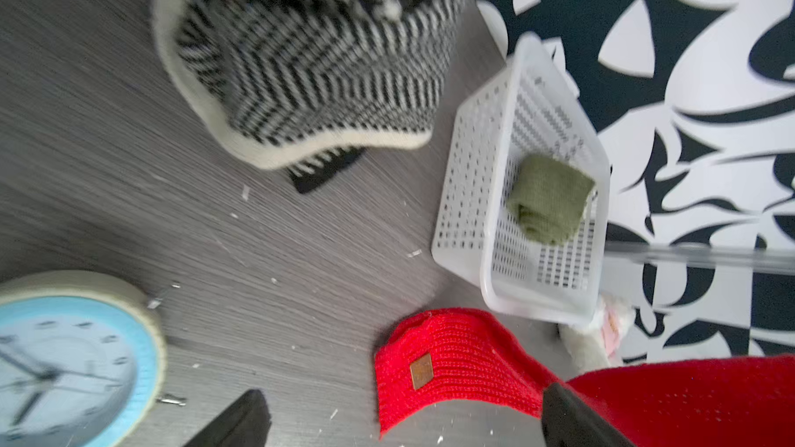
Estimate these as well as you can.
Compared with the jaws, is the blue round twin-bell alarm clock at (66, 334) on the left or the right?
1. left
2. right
1

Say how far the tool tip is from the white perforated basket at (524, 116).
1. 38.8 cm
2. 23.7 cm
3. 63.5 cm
1

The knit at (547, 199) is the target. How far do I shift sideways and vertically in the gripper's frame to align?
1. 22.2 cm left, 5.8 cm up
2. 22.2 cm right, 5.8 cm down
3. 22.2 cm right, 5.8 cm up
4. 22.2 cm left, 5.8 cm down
2

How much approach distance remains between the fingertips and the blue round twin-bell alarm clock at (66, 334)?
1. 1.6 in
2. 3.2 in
1

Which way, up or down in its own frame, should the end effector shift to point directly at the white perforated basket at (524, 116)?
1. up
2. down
1

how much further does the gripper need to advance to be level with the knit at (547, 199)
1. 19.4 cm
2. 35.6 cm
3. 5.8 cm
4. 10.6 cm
2

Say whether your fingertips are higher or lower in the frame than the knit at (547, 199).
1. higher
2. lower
2

